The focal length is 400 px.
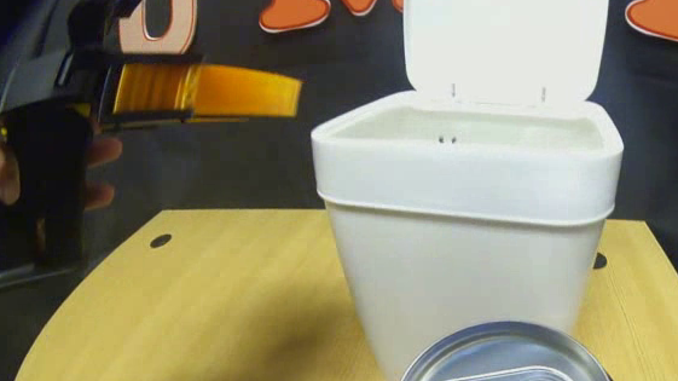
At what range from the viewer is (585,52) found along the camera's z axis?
27.6 centimetres

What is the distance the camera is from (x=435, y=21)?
1.102ft

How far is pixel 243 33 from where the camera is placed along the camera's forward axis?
0.557 metres

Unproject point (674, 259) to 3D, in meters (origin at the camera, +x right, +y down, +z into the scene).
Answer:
(0.580, 0.122, 0.475)

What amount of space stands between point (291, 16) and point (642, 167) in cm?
58.8

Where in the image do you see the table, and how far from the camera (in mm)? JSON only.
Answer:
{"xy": [196, 345], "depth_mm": 459}

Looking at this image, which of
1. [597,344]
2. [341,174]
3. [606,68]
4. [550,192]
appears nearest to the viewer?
[550,192]

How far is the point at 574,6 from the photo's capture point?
0.264 m

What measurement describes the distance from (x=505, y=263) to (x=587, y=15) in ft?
0.861

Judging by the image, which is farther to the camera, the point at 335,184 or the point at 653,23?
the point at 653,23

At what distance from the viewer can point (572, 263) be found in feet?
0.632

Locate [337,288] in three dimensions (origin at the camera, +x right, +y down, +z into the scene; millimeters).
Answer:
(-6, 145, 506)

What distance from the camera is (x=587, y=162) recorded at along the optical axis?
16.0 centimetres

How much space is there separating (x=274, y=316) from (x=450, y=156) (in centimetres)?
38.1

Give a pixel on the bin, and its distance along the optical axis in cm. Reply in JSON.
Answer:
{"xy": [465, 224], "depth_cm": 20.5}

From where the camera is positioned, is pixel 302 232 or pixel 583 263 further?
pixel 302 232

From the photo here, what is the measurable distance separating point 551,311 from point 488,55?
26.5cm

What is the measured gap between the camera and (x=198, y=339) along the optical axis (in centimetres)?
47.1

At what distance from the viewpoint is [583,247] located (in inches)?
7.34
